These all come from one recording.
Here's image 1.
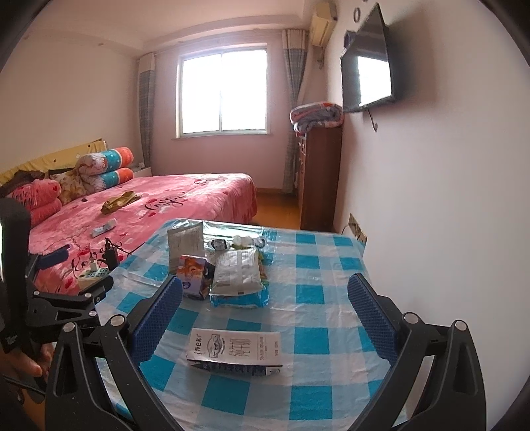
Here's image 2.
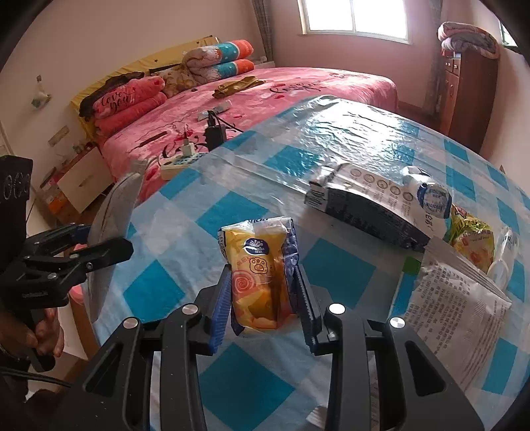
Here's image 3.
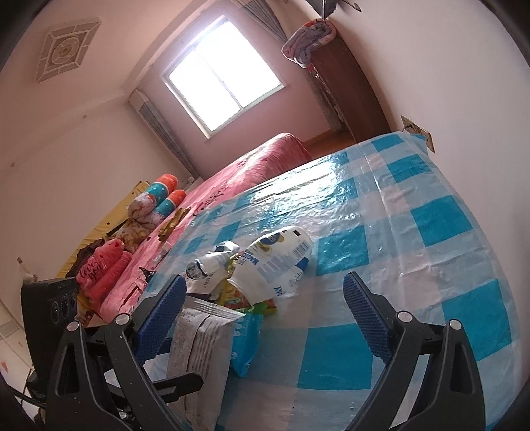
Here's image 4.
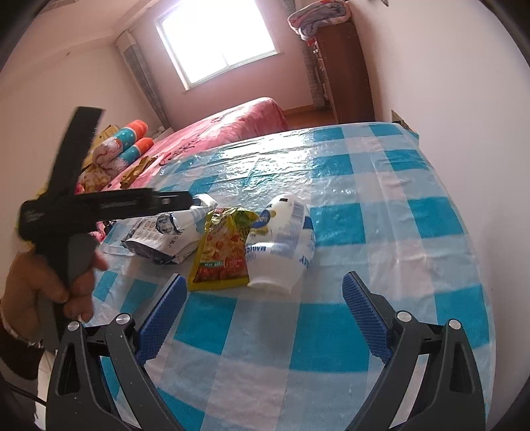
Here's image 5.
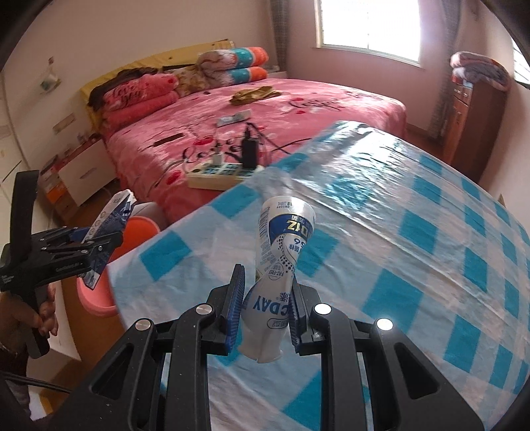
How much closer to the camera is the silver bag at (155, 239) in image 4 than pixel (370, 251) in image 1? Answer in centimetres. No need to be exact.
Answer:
70 centimetres
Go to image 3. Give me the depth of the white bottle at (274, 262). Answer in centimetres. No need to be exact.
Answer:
20 centimetres
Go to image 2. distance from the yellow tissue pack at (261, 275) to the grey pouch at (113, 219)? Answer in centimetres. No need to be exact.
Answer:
11 centimetres
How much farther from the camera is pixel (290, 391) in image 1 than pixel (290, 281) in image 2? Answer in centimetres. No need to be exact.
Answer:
9 centimetres
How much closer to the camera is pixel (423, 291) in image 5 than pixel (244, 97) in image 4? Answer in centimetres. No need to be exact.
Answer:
221 centimetres
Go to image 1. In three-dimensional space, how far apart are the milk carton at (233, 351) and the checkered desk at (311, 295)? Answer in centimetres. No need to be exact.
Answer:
20 centimetres
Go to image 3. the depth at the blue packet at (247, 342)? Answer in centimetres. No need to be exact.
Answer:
15 centimetres
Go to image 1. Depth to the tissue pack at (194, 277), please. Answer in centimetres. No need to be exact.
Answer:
35 centimetres
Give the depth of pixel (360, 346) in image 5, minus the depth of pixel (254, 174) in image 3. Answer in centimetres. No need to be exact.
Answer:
-100 centimetres
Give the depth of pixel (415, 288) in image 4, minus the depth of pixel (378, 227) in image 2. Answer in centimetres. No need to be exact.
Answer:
-3 centimetres
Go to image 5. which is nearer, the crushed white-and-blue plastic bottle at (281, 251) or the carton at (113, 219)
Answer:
The crushed white-and-blue plastic bottle
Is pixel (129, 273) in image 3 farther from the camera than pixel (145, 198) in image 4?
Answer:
Yep
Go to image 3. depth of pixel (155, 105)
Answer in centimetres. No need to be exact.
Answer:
265 centimetres
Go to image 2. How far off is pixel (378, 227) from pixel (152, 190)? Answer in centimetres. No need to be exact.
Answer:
51 centimetres
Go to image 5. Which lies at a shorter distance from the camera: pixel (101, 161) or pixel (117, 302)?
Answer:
Pixel (117, 302)
